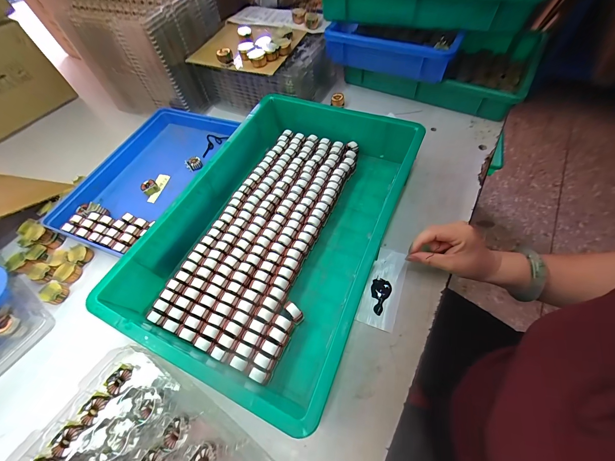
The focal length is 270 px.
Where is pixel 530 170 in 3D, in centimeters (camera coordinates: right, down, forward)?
(119.8, -32.4, 142.6)

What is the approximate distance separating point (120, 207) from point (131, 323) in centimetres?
27.0

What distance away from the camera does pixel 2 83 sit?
577mm

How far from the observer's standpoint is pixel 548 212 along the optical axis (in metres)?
1.272

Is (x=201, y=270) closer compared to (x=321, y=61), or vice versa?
(x=201, y=270)

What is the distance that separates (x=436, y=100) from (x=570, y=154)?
1.527 m

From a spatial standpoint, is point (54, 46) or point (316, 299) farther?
point (54, 46)

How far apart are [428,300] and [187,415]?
31.4cm

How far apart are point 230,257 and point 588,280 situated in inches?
17.95

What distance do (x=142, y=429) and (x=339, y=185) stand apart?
392 mm

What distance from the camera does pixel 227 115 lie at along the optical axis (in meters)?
0.619

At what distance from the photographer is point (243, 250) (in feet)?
1.256

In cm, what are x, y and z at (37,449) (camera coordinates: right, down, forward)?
(-26.7, 21.7, 26.3)

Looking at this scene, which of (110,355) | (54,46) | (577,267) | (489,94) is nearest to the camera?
(110,355)

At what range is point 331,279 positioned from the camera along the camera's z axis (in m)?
0.376

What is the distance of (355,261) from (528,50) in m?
0.629

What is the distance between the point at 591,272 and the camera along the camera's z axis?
1.075ft

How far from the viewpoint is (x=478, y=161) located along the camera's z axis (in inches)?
18.74

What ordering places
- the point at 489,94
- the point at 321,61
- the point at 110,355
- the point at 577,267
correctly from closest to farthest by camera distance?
the point at 110,355 → the point at 577,267 → the point at 489,94 → the point at 321,61

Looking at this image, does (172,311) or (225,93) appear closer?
(172,311)

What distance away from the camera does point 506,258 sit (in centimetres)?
34.3

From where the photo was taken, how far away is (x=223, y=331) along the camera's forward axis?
325 millimetres

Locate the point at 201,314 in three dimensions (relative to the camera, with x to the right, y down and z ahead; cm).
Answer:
(-13.5, 10.7, 33.9)
